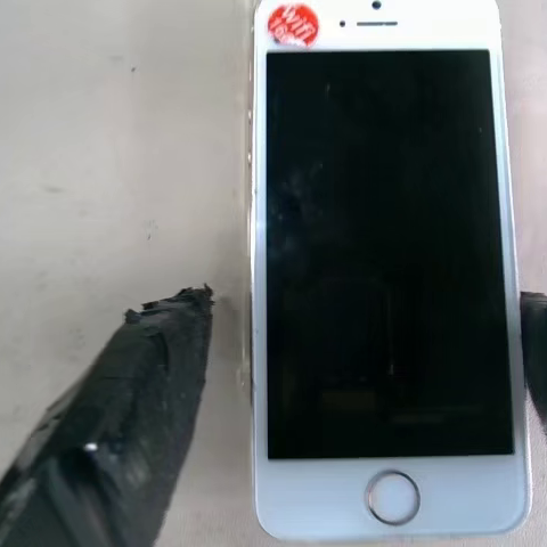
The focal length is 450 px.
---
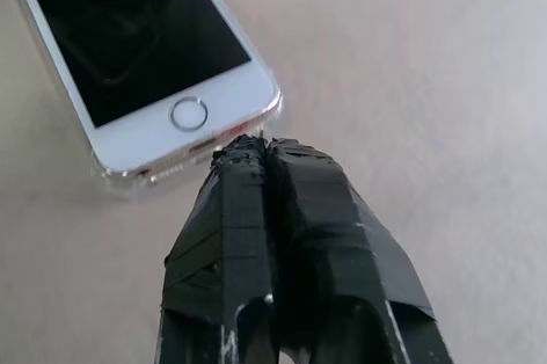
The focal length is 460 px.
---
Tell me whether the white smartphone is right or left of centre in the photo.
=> left
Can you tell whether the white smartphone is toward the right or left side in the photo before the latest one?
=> right
